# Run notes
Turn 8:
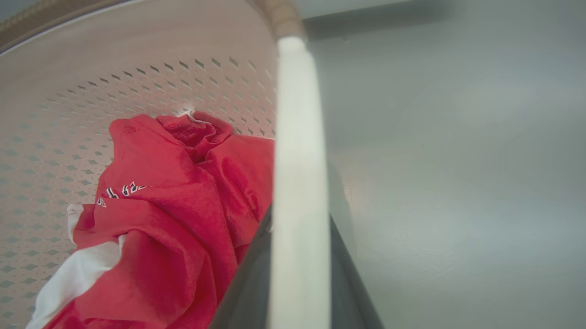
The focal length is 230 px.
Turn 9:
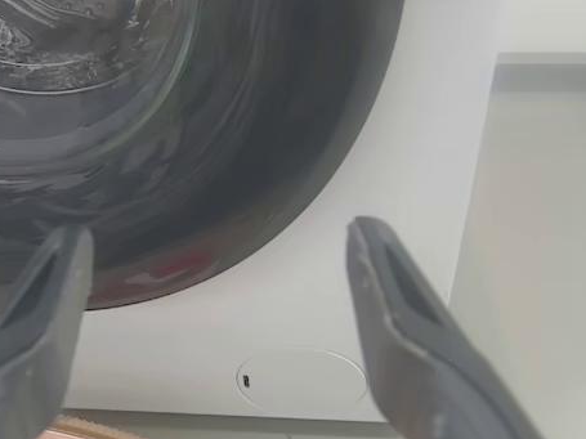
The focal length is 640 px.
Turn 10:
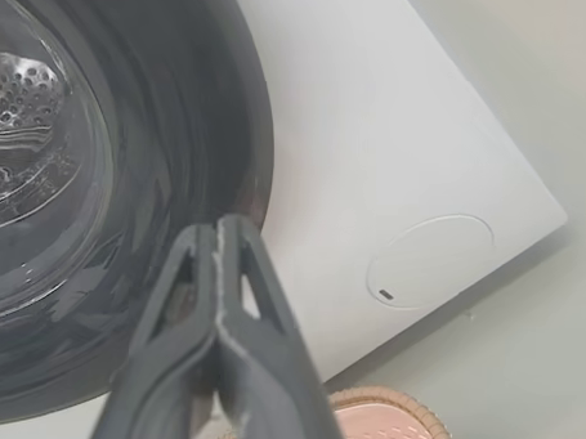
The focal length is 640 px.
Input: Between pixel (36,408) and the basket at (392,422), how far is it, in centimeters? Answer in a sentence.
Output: The real-world distance between the basket at (392,422) and pixel (36,408) is approximately 25 cm.
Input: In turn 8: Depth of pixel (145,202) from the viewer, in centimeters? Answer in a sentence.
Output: Pixel (145,202) appears at a camera distance of 14 cm.
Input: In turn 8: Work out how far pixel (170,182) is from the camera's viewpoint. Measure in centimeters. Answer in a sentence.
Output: The depth of pixel (170,182) is 14 cm.
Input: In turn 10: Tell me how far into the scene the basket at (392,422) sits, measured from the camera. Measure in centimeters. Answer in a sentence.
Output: The basket at (392,422) has a depth from the camera of 43 cm.
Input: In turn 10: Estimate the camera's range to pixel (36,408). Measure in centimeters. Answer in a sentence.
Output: Pixel (36,408) is at a depth of 45 cm.
